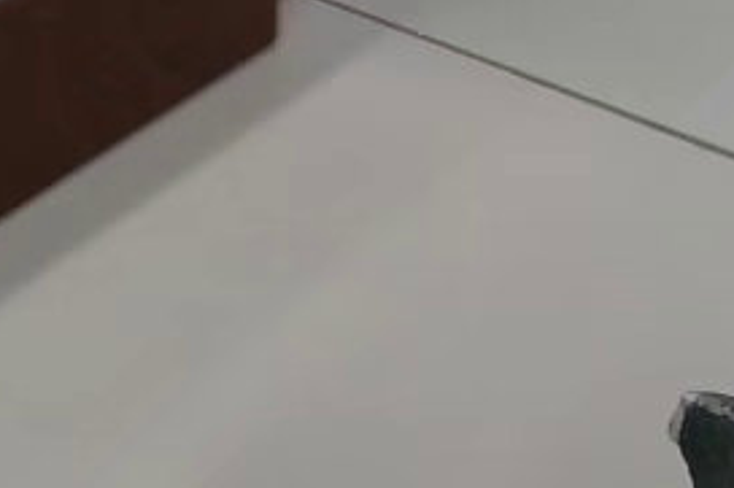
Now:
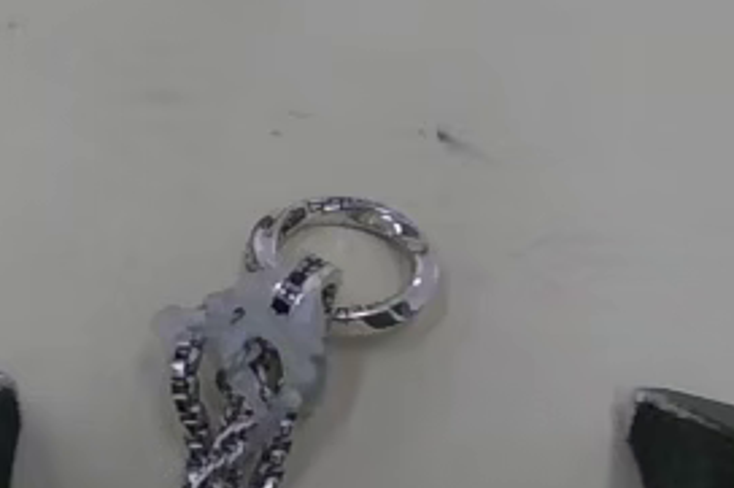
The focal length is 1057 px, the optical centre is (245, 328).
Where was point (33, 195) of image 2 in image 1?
out of view
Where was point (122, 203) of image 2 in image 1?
out of view
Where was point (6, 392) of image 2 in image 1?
on the gripper
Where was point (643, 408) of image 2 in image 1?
on the gripper
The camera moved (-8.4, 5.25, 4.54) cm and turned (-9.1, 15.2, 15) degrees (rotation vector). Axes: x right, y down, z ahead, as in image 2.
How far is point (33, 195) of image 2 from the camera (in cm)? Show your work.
Match in image 1: out of view, so can't triangulate
Estimated depth ≈ 11.8 cm
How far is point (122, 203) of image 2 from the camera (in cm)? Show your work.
Match in image 1: out of view, so can't triangulate
Estimated depth ≈ 11.7 cm
